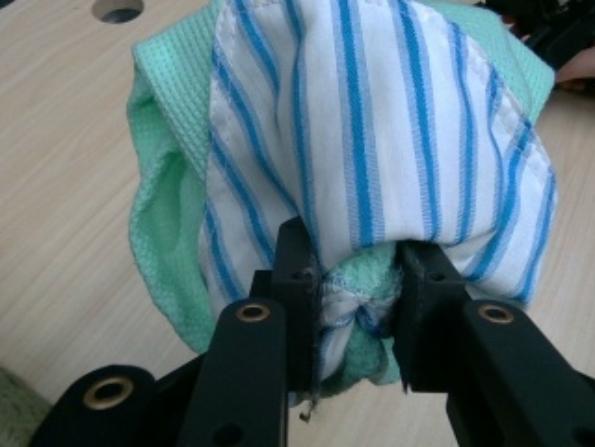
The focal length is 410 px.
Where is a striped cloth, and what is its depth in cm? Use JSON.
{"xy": [376, 142], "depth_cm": 8.3}
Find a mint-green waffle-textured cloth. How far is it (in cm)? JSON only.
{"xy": [170, 95], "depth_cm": 11.0}
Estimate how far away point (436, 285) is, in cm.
7.6
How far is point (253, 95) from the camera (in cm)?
9.9
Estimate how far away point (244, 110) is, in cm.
10.0
